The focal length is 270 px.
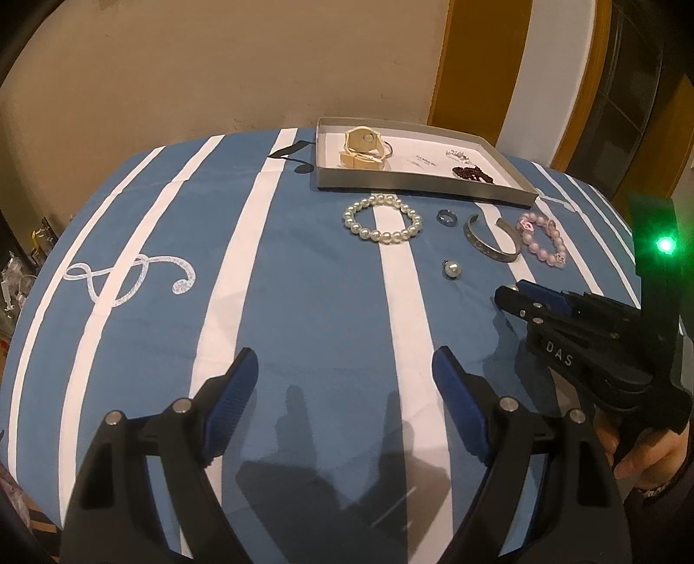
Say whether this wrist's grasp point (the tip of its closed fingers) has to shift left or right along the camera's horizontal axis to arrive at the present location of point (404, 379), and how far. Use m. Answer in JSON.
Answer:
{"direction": "right", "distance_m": 0.037}

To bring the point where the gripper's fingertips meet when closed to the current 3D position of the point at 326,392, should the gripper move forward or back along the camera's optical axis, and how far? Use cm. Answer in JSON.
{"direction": "forward", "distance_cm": 1.9}

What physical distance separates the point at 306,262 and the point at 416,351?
0.353 feet

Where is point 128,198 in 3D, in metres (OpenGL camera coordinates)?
(-0.305, 0.118, -0.267)

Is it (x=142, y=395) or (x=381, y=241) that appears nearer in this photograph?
(x=142, y=395)

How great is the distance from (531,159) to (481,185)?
0.397 m

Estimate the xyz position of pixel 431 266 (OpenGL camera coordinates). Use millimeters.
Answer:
(73, 14, -217)

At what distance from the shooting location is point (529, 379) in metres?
0.156

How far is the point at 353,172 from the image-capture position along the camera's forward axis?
259 mm

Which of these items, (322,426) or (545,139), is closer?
(322,426)

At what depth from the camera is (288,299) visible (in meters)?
0.188

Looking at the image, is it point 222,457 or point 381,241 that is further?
point 381,241

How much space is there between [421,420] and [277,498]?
0.315 ft

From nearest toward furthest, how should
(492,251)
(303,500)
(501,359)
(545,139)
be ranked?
(303,500) → (501,359) → (492,251) → (545,139)

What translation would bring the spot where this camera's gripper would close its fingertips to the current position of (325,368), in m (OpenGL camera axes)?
(-0.012, -0.018, -0.028)

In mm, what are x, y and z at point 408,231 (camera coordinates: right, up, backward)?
(57, 46, -232)

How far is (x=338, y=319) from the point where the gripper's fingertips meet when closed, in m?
0.051

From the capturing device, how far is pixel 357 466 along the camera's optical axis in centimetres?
12.2

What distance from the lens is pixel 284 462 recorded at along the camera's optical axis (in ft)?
0.396

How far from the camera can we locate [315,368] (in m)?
0.158

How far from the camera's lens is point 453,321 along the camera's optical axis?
18.5 centimetres

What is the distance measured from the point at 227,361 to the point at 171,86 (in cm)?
52.3

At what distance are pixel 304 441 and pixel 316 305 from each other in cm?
9.3

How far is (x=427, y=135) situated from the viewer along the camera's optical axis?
1.293 ft

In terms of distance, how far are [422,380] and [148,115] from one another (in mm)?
639

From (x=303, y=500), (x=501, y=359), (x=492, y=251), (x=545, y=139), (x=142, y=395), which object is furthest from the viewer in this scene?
(x=545, y=139)

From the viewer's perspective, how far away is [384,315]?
18.5 centimetres
